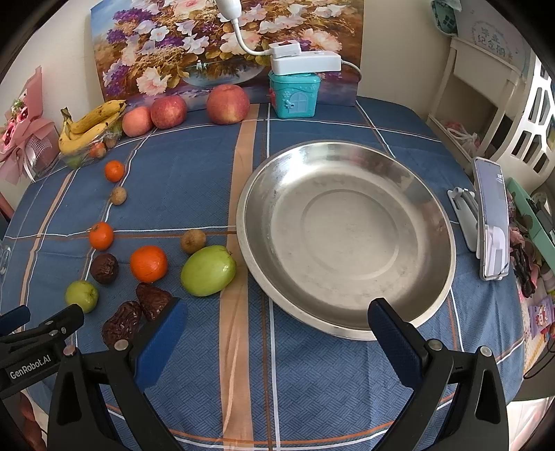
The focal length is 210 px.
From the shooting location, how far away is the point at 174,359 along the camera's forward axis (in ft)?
0.49

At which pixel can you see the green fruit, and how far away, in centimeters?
(207, 271), 16.6 centimeters

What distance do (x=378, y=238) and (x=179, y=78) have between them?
18.25 inches

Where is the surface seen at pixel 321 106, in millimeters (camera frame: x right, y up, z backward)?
(92, 271, -370)

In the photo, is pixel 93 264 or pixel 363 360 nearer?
pixel 363 360

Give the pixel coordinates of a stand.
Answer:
(464, 222)

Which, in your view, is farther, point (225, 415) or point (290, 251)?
point (290, 251)

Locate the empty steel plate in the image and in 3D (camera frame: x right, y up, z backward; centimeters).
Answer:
[347,236], at (7.4, 0.2, -21.4)

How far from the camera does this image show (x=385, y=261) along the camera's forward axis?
7.80 inches

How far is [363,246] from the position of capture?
208 mm

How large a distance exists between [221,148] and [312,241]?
0.19 meters

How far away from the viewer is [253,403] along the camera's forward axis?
5.25 inches

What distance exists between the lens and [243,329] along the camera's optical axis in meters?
0.17

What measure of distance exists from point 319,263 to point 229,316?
9.6 cm

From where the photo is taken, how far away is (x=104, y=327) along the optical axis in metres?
0.13

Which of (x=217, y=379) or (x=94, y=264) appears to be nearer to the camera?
(x=217, y=379)

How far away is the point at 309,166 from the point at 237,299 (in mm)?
176

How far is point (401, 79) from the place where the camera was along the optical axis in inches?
13.95

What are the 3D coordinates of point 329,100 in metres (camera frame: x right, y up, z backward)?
(0.110, 0.286, -0.367)

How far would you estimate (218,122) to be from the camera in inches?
12.57
